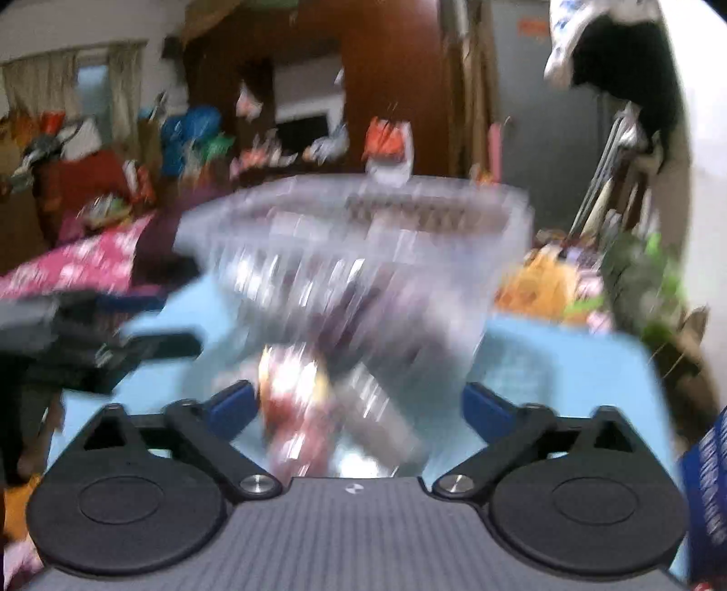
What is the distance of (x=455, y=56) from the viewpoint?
1.871 m

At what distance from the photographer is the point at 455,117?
6.572 feet

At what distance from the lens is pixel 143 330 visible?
0.355 meters

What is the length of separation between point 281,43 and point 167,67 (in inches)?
69.13

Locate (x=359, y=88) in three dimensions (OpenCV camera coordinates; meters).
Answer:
(-0.002, -1.541, 2.086)

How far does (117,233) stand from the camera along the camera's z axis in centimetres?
138.9

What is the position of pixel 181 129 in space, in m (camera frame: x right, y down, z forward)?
(-1.666, -1.626, 2.553)

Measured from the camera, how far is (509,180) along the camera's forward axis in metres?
2.208

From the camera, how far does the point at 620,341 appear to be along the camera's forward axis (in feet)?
0.907

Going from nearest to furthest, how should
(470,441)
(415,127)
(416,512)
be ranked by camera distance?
1. (416,512)
2. (470,441)
3. (415,127)

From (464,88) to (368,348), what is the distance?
252.7 cm

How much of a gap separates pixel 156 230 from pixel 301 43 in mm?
2052

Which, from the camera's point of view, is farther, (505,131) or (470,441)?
(505,131)

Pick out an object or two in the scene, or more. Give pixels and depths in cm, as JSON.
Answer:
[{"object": "grey packet", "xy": [380, 414], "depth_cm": 19.7}]

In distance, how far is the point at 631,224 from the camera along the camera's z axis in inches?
40.56

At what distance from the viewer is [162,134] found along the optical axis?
2.608 meters

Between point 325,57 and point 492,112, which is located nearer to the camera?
point 492,112

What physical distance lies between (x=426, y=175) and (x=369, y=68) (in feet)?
2.926
